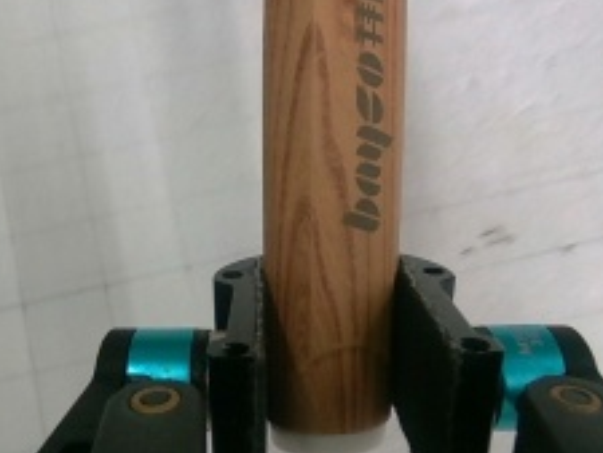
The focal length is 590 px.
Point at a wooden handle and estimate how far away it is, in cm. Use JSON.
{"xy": [336, 1], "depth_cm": 8.5}
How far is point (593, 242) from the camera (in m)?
0.167
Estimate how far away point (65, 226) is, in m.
0.166
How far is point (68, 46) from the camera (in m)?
0.176
